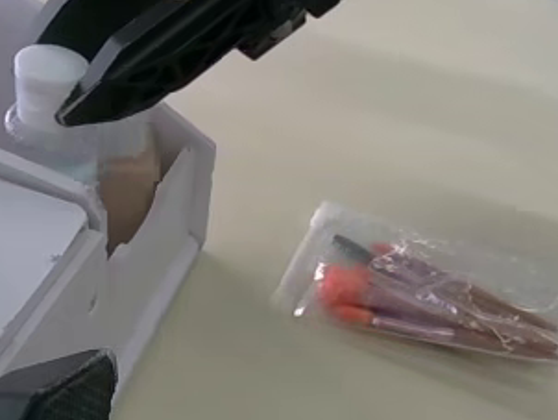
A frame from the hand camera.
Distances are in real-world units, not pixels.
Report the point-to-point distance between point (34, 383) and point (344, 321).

27.3 centimetres.

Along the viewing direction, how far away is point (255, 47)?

25.5 centimetres.

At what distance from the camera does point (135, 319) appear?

29.9 centimetres.

